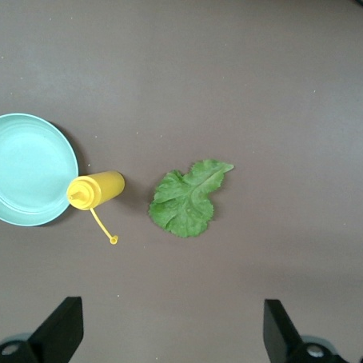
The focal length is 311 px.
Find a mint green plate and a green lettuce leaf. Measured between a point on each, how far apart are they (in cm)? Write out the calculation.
Mint green plate: at (18, 169), depth ≈ 55.8 cm
Green lettuce leaf: at (187, 196), depth ≈ 55.1 cm
Gap in the image plane ≈ 31.1 cm
Depth gap = 55.8 − 55.1 = 0.7 cm
Total distance = √(gap in the image plane² + depth gap²) = √(31.1² + 0.7²) = 31.1 cm
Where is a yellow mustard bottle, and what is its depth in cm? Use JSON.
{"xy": [95, 190], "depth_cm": 42.3}
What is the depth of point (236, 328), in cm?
60.1
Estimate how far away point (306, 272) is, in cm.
58.0
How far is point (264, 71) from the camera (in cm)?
52.7
